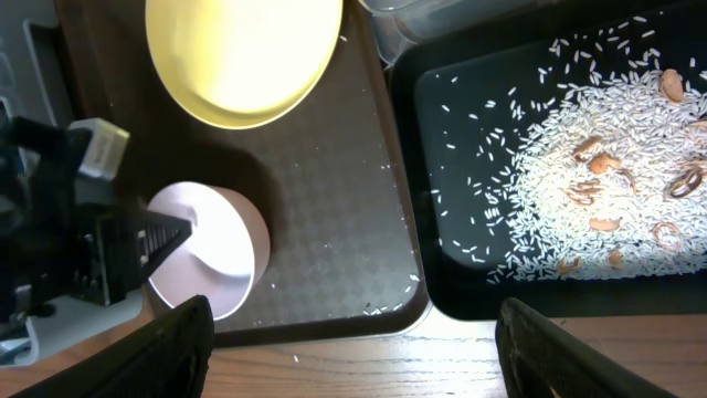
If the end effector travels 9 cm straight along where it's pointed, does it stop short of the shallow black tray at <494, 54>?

Yep

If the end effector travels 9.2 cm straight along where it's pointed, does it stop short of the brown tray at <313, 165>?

Yep

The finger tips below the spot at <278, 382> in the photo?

Nope.

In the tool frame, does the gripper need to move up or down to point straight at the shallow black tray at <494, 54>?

The gripper should go up.

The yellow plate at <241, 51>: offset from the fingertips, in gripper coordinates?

Using the gripper's own axes, the move from the fingertips to the yellow plate at <241, 51> is 9.6 cm to the left, 5.8 cm up and 26.0 cm forward.

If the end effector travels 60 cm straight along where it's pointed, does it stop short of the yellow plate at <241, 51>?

Nope

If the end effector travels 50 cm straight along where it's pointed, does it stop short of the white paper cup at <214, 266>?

Nope

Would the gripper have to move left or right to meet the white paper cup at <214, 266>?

Pretty sure it's left.

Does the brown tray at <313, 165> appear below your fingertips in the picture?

Nope.

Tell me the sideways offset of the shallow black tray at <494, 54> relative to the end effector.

Approximately 9.9 cm to the right.

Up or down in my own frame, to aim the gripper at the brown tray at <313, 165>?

For pointing at the brown tray at <313, 165>, the required vertical shift in the gripper's frame is down.

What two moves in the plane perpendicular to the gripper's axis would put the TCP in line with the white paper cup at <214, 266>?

Move the gripper 13.5 cm to the left and 13.8 cm down.

